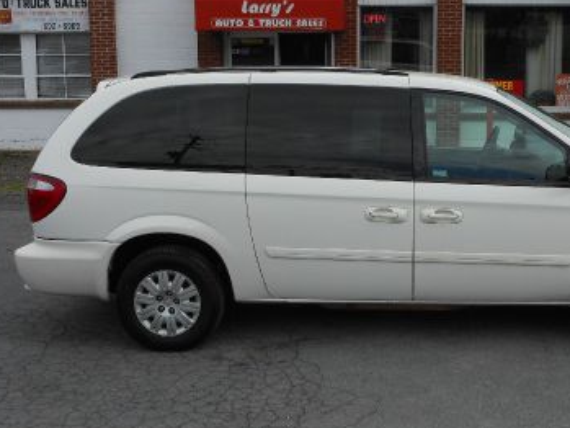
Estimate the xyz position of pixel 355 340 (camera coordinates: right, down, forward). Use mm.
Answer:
(453, 810, 5755)

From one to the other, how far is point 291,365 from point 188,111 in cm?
169

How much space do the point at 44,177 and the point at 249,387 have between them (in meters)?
1.85

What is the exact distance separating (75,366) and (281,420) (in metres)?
1.53

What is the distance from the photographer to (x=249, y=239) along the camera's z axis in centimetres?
551

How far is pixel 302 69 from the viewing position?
5.82 meters

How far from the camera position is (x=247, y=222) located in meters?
5.49

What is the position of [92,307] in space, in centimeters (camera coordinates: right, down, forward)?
(-139, 68, 672)

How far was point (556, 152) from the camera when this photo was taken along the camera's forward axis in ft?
17.6

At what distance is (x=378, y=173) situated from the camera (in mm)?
5414

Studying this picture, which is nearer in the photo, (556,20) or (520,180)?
(520,180)

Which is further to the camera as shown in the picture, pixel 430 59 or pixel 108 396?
pixel 430 59

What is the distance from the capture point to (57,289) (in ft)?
18.9

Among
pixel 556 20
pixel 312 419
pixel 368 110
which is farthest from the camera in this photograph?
pixel 556 20

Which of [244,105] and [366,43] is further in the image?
[366,43]

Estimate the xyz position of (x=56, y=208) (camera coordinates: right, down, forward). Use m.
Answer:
(-1.39, -0.04, 5.64)

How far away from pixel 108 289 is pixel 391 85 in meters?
2.19

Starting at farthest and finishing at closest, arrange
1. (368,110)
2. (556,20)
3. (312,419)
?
(556,20) > (368,110) > (312,419)

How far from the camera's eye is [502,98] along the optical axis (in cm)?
555

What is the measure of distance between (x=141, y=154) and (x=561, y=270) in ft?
8.83

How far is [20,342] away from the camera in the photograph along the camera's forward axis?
19.8ft

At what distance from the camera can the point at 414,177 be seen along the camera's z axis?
5.38 metres

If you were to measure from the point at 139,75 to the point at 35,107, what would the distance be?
33.9 feet
